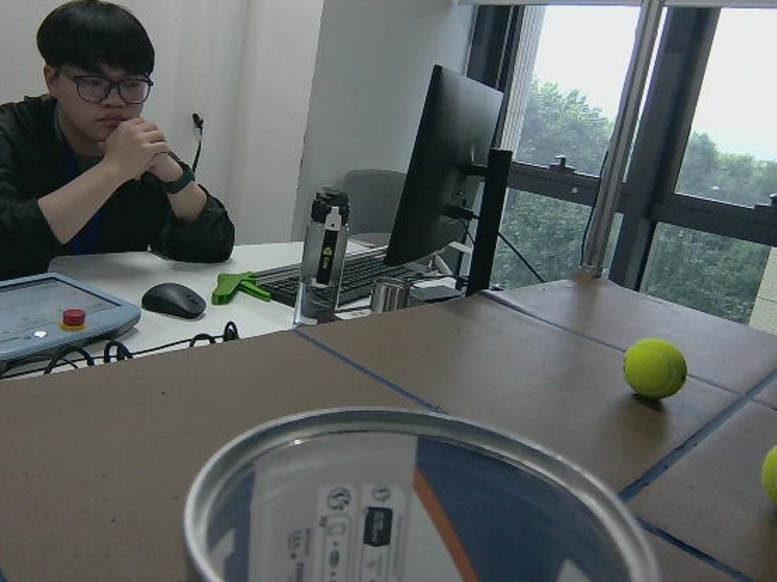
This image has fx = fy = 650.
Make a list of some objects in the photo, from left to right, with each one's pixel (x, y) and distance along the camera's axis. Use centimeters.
- black computer mouse: [179, 300], 106.1 cm
- green clamp: [228, 286], 119.7 cm
- clear water bottle: [325, 242], 103.2 cm
- black keyboard: [360, 272], 144.9 cm
- metal cup: [388, 294], 98.4 cm
- black computer monitor: [453, 153], 114.5 cm
- yellow tennis ball: [655, 369], 72.2 cm

